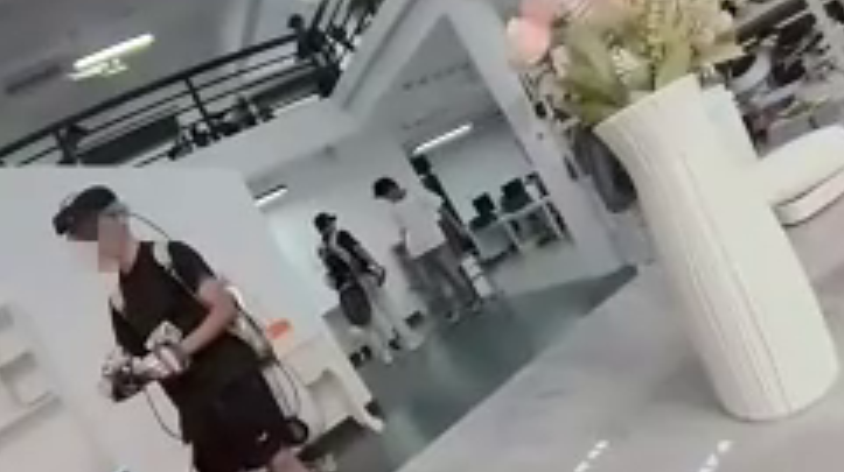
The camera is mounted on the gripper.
> Would the vase at x=744, y=298 go between two walls 5 cm apart? (Y/N)
N
